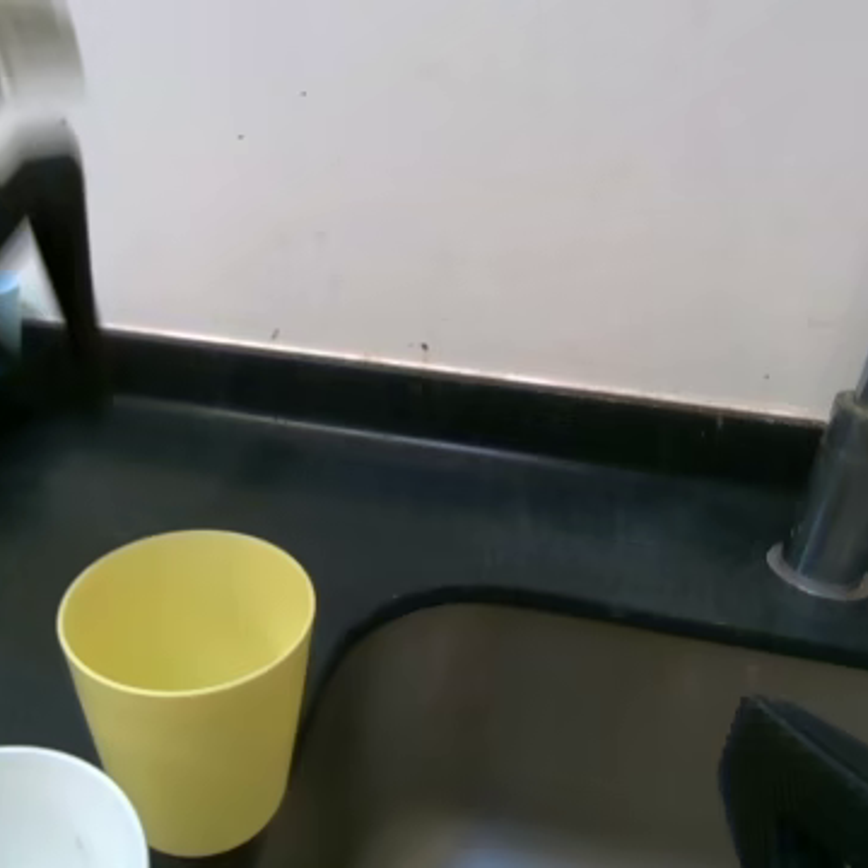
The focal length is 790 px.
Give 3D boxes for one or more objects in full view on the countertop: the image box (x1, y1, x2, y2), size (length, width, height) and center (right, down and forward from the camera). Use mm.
yellow cup: [58, 530, 316, 856], [74, 67, 82], [-76, 89, 251] mm

